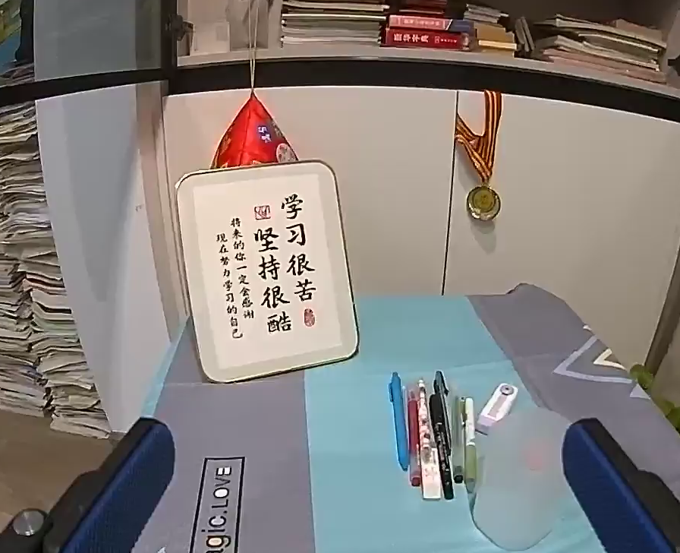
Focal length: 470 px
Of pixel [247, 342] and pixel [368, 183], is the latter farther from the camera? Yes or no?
Yes
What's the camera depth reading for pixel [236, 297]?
Roughly 0.520 metres
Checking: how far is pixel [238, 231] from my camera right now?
Roughly 0.522 metres
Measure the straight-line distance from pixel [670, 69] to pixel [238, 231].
Roughly 0.934 metres
